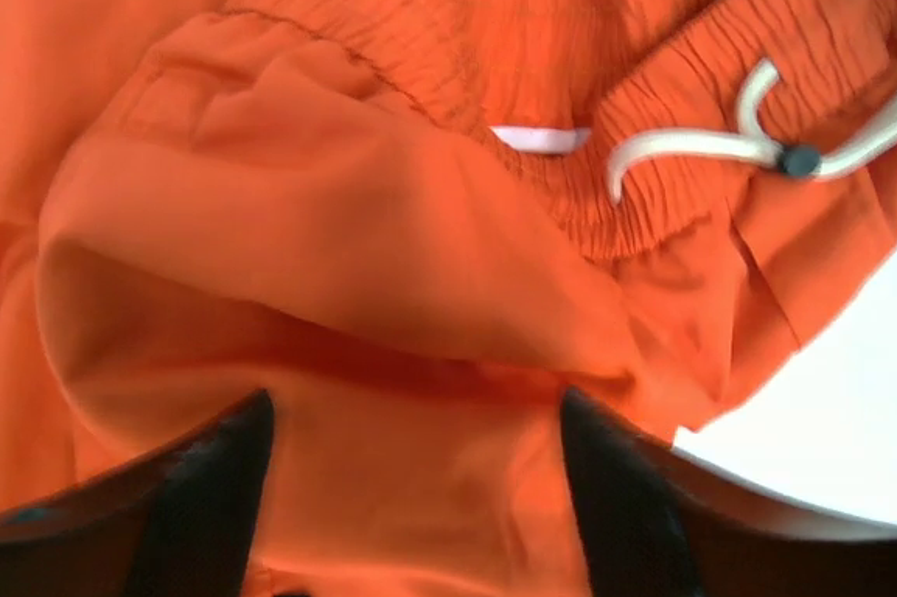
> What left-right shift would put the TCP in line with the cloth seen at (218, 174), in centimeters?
Roughly 4.2 cm left.
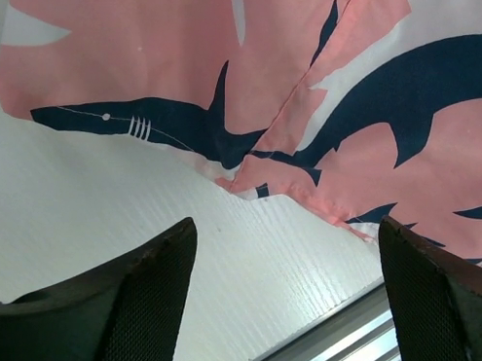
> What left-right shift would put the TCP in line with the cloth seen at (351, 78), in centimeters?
Roughly 3.7 cm right.
